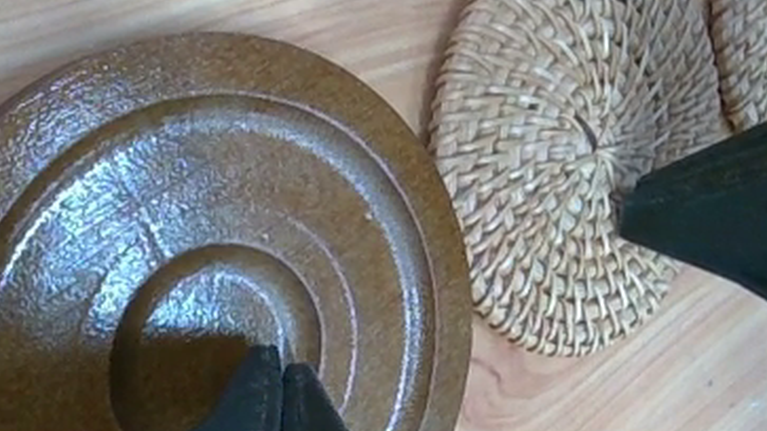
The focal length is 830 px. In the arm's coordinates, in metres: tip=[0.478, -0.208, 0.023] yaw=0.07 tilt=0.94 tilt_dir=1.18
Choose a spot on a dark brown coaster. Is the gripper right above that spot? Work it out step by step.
Dark brown coaster: at (176, 271)
Going straight down, the gripper lands at: (257, 362)
Offset right in the picture ≈ -0.021 m
Offset up in the picture ≈ 0.018 m
Picture right, in the arm's axes = (cos(yaw), sin(yaw)) = (cos(0.07), sin(0.07)) = (0.998, 0.070)
Picture up, in the arm's axes = (-sin(yaw), cos(yaw)) = (-0.070, 0.998)
Move = offset right × picture right + offset up × picture up = -0.021 × (0.998, 0.070) + 0.018 × (-0.070, 0.998) = (-0.022, 0.016) m
Target = tip + move = (0.478, -0.208) + (-0.022, 0.016) = (0.456, -0.192) m
Distance to move = √((-0.022)² + 0.016²) = 0.027 m
Lined up (within 0.02 m)? 0.027 ≥ 0.02, so no
